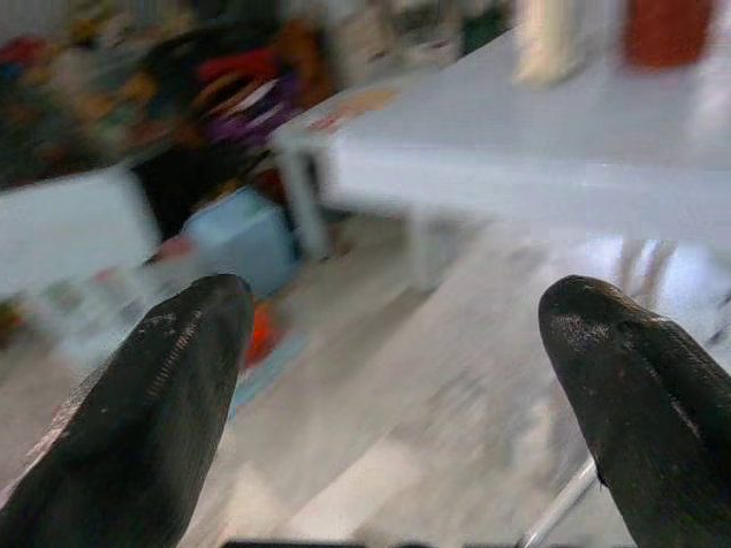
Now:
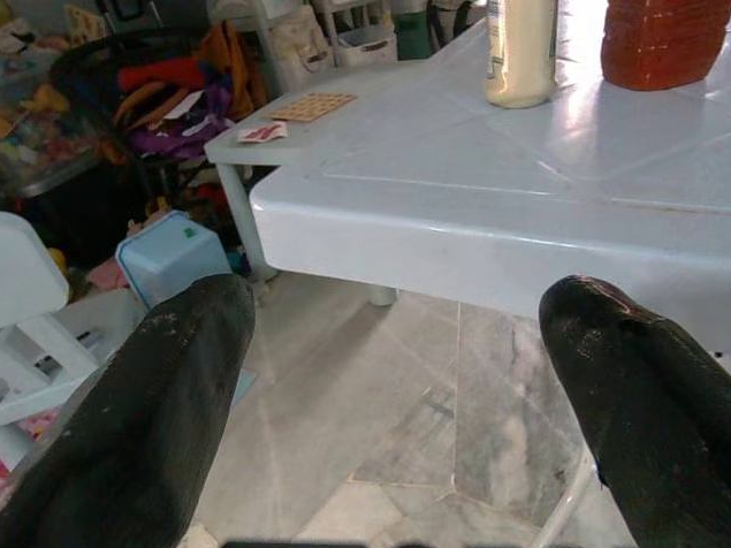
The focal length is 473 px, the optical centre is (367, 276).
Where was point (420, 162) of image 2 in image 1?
[457, 117]
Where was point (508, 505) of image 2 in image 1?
[530, 476]
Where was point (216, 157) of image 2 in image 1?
[284, 141]
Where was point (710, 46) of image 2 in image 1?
[706, 33]
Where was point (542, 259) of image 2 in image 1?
[537, 177]
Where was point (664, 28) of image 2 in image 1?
[666, 17]
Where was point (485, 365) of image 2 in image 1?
[520, 350]
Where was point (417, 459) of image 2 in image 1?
[447, 428]
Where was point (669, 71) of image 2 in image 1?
[670, 53]
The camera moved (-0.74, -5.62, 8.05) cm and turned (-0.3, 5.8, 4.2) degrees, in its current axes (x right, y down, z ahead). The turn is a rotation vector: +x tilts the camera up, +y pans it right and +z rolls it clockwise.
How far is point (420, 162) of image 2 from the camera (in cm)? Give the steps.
Same point in image 1: (457, 117)
Lens distortion: small
Without the rotation = (457, 117) rotated by (0.3, -5.8, -4.2) degrees = (397, 112)
Parallax in y = 112 - 162 = -50 px
Pixels from centre = 112 - 276 = -164 px
Depth = (focal length * move down - pixels from centre * move ahead) / parallax = (473 * (-5.62) - (-164) * 8.05) / (-50) = (-2658.26 - (-1320.2)) / (-50) = -1338.06 / (-50) = 26.8 cm
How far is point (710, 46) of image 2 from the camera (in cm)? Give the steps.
Same point in image 1: (706, 33)
Lens distortion: small
Without the rotation = (706, 33) rotated by (0.3, -5.8, -4.2) degrees = (622, 24)
Parallax in x = 622 - 710 = -88 px
Pixels from centre = 622 - 367 = 255 px
Depth = (focal length * move right - pixels from centre * move ahead) / parallax = (473 * (-0.74) - 255 * 8.05) / (-88) = (-350.02 - 2052.75) / (-88) = -2402.77 / (-88) = 27.3 cm
